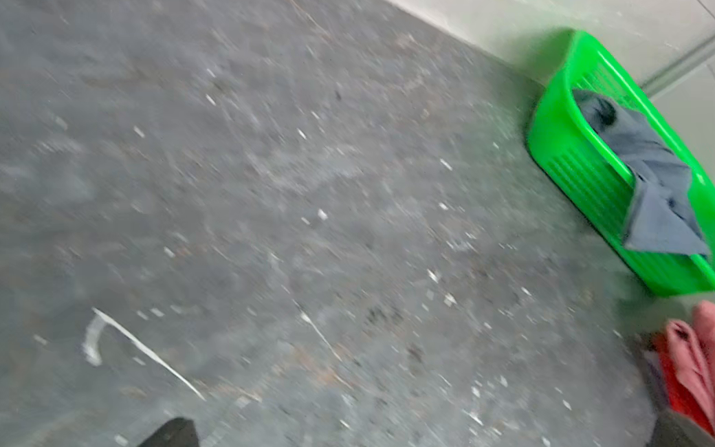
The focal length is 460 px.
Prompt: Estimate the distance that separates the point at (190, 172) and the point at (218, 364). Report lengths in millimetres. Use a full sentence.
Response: distance from the point at (190, 172) to the point at (218, 364) is roughly 118 mm

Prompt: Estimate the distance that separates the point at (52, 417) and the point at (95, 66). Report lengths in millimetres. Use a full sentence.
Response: distance from the point at (52, 417) to the point at (95, 66) is roughly 197 mm

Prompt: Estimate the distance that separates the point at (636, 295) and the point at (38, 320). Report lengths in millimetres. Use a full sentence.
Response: distance from the point at (636, 295) to the point at (38, 320) is roughly 627 mm

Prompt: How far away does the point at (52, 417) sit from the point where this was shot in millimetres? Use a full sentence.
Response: The depth of the point at (52, 417) is 243 mm.

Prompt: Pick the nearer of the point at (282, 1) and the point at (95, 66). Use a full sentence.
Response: The point at (282, 1) and the point at (95, 66) differ in depth, and the closer of them is the point at (95, 66).

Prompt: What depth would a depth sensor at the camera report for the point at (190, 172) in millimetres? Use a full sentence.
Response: Looking through the camera, the point at (190, 172) is about 326 mm away.

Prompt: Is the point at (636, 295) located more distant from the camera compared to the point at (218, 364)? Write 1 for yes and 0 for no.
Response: 1

